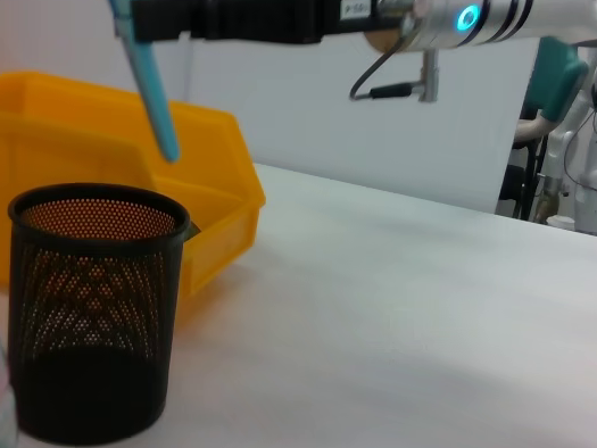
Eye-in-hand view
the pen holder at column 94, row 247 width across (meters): 0.074
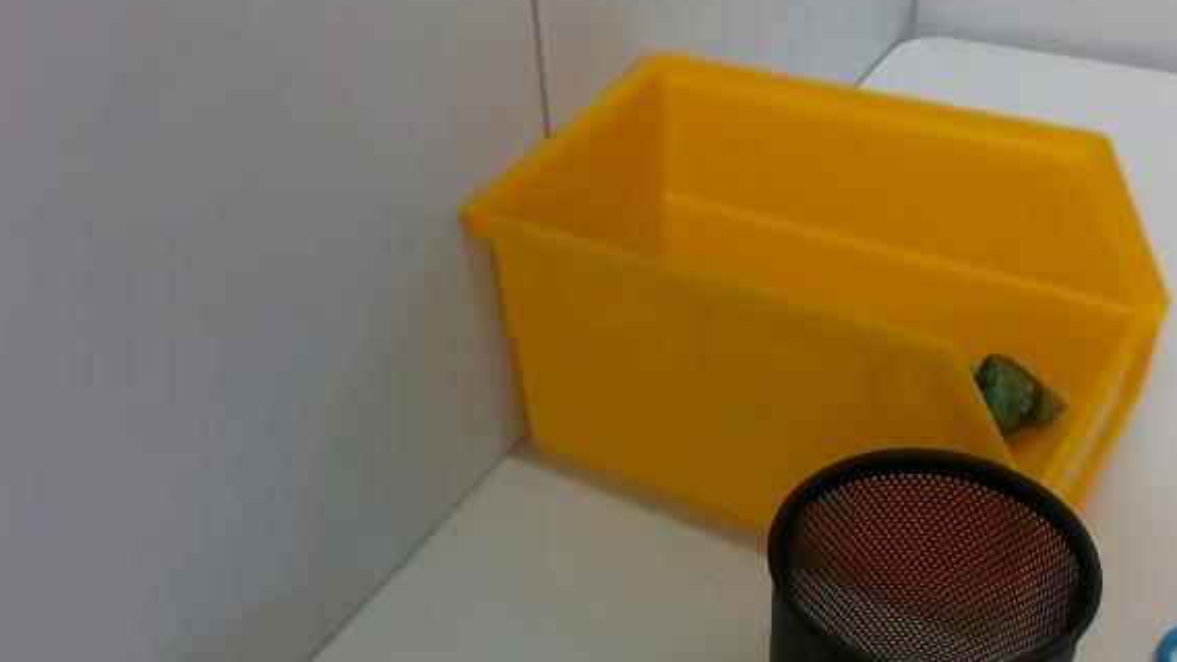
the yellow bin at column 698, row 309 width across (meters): 0.173
